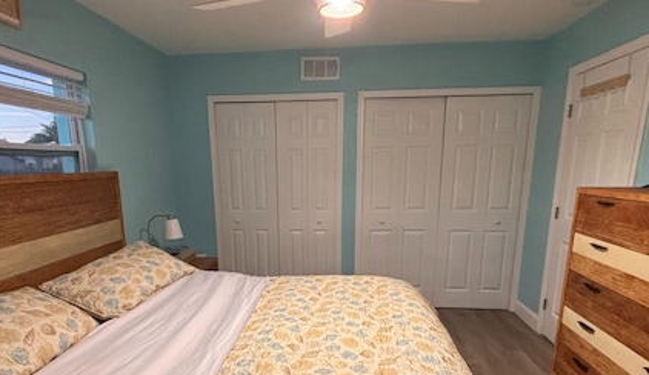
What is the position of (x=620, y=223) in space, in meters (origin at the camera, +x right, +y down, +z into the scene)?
(1.22, 0.14, 1.37)

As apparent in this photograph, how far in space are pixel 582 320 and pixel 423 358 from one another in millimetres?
972

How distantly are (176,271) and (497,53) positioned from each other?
290cm

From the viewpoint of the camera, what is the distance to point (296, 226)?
2.91m

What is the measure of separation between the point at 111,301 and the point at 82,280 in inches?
7.6

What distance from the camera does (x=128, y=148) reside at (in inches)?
84.5

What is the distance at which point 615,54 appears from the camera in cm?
187

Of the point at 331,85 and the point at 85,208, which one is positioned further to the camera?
the point at 331,85

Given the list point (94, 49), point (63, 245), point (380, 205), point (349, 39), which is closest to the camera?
point (63, 245)

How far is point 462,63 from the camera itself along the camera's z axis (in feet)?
8.43

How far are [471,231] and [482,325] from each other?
77cm

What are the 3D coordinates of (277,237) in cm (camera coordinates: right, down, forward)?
(-48, 47, 295)

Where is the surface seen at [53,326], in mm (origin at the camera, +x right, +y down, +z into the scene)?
(-1029, 520, 1092)

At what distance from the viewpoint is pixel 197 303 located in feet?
4.98

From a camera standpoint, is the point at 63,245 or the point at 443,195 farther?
the point at 443,195

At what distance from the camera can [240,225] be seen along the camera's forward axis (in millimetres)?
2931

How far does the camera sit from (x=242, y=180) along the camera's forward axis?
9.35 feet

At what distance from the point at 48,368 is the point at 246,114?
2.17 metres

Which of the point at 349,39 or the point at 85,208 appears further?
the point at 349,39

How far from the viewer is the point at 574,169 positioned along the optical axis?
2.25 m

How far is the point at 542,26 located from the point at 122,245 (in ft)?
11.0

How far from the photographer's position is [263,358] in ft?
3.68

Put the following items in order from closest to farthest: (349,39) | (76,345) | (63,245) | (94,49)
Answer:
(76,345) < (63,245) < (94,49) < (349,39)
